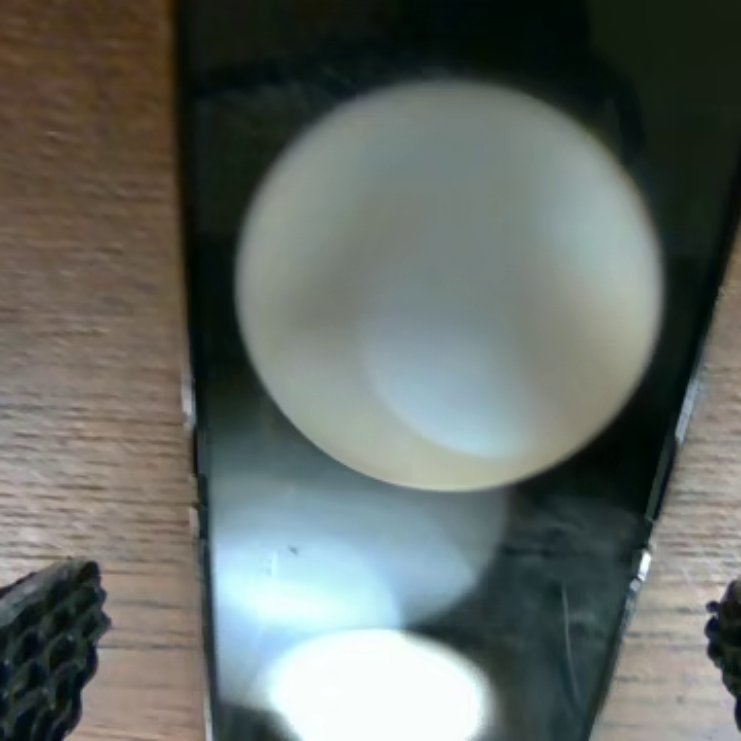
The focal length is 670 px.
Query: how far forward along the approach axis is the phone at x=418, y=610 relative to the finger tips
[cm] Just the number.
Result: 1.6
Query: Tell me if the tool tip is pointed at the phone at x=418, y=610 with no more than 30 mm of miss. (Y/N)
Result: Y.
